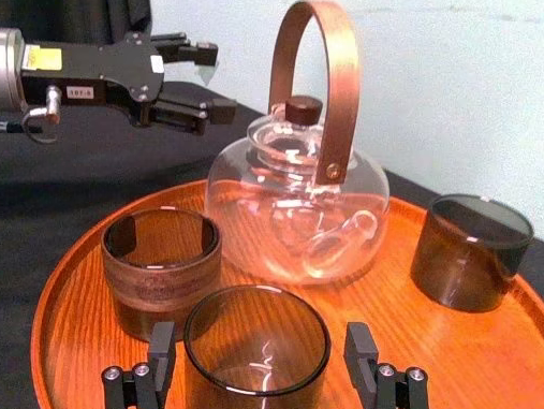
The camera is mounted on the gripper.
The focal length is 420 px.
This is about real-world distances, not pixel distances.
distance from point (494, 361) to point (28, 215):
389 mm
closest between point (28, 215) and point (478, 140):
Point (28, 215)
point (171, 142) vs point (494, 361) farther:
Point (171, 142)
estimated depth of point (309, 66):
595 mm
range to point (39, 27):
858 mm
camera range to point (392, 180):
499 mm
